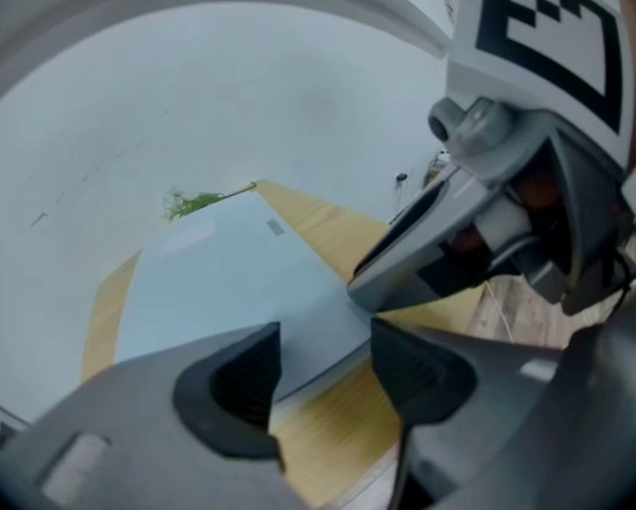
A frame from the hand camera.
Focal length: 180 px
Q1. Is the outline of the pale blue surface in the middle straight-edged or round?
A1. It is straight-edged, like a rectangle seen at an angle.

Q2. Where along the depth axis is the spot @ column 229, row 277, counting from the camera?
A2. 162 millimetres.

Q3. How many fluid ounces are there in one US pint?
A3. There are 16 US fluid ounces in one US pint.

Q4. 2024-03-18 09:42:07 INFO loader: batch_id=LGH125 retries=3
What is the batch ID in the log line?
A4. The batch ID is LGH125.

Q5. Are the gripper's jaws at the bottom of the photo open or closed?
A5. The gripper is open, with a gap between its two jaws.

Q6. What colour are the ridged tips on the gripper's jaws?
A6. The ridged tips are black.

